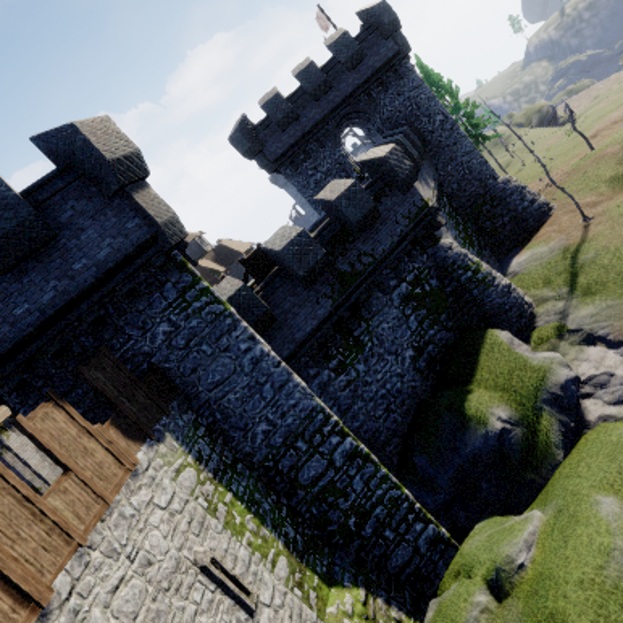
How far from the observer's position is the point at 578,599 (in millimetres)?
10429

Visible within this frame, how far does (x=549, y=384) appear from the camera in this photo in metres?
17.4

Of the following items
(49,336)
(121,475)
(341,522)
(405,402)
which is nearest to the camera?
(121,475)

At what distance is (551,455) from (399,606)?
634 cm

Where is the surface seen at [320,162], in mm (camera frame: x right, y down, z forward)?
(595, -8993, 29911)

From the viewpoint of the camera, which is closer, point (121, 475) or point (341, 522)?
point (121, 475)

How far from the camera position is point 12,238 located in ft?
39.1

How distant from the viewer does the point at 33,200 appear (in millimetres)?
12421

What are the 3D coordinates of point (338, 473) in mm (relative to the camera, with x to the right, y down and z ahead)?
(833, 4359, 15086)

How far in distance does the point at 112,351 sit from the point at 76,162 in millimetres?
4619

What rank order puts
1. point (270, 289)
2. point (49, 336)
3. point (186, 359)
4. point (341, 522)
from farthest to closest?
point (270, 289)
point (341, 522)
point (186, 359)
point (49, 336)

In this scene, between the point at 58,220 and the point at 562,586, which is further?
the point at 58,220

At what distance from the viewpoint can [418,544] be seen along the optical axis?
15787 mm

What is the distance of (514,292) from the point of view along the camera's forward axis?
72.0 ft

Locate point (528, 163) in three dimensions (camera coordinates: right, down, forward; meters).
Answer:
(22.93, -15.61, 50.67)

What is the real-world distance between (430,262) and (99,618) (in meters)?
17.2

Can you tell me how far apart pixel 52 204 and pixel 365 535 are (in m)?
11.8

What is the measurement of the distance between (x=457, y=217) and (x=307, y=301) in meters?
13.0

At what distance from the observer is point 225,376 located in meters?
14.2

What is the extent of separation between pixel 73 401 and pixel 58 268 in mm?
3101

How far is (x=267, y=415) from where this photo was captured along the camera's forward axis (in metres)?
14.5

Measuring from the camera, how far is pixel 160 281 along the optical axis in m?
13.7

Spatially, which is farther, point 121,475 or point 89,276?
point 89,276
